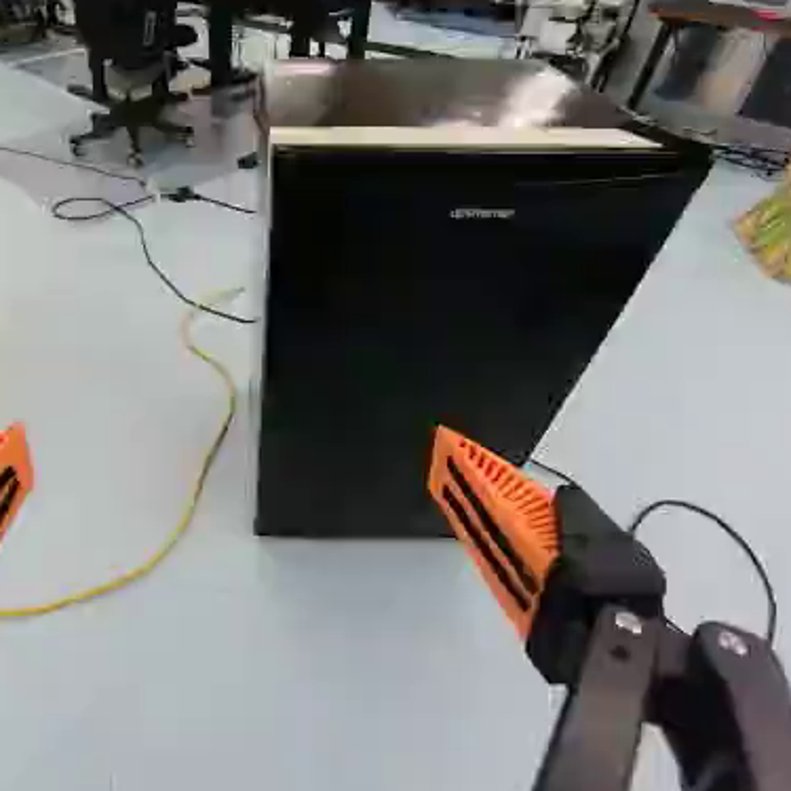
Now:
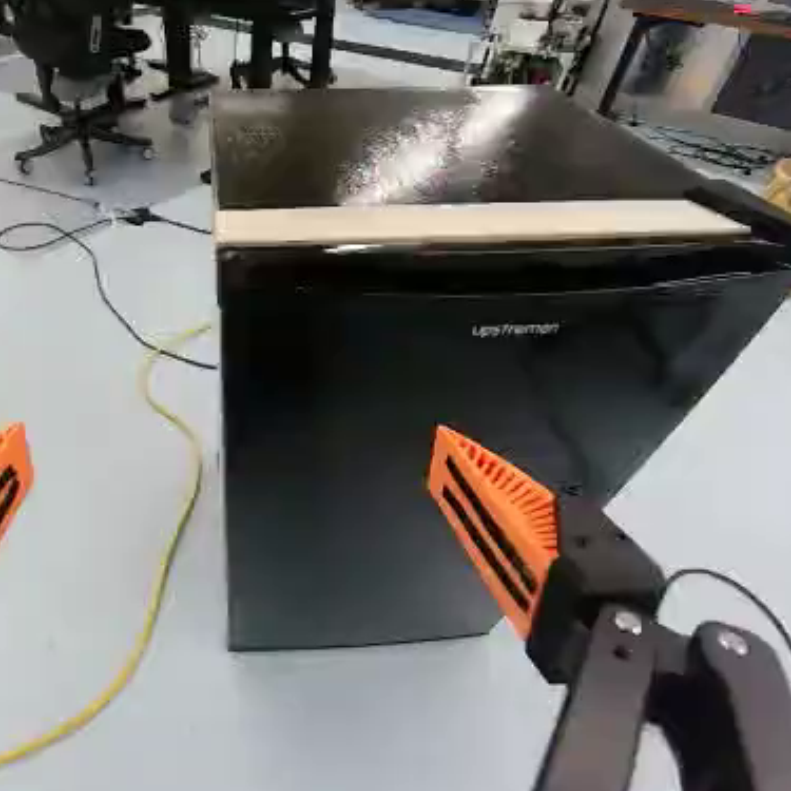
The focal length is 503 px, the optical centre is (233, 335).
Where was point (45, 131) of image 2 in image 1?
[96, 119]
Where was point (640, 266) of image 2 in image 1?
[576, 171]
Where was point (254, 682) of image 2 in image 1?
[277, 563]
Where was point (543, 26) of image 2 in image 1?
[572, 28]
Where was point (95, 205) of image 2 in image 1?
[142, 184]
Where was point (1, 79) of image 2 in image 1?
[54, 72]
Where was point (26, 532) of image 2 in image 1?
[84, 441]
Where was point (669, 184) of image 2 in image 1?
[615, 120]
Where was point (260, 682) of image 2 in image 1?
[282, 563]
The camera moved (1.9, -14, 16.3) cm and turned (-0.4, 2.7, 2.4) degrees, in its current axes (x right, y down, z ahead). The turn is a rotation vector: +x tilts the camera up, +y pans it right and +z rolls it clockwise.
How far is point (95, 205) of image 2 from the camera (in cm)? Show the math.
Match in image 1: (142, 184)
Lens distortion: small
Corrected for the turn = (142, 184) rotated by (0.4, -2.7, -2.4) degrees = (111, 183)
Parallax in y = 183 - 205 = -22 px
Pixels from centre = 183 - 335 = -152 px
Depth = (focal length * move down - pixels from centre * move ahead) / parallax = (503 * (-14) - (-152) * 16.3) / (-22) = (-7042 - (-2477.6)) / (-22) = -4564.4 / (-22) = 207.5 cm
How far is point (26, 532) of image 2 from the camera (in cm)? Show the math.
Match in image 1: (84, 441)
Lens distortion: small
Corrected for the turn = (84, 441) rotated by (0.4, -2.7, -2.4) degrees = (63, 446)
Parallax in y = 446 - 532 = -86 px
Pixels from centre = 446 - 335 = 111 px
Depth = (focal length * move down - pixels from centre * move ahead) / parallax = (503 * (-14) - 111 * 16.3) / (-86) = (-7042 - 1809.3) / (-86) = -8851.3 / (-86) = 102.9 cm
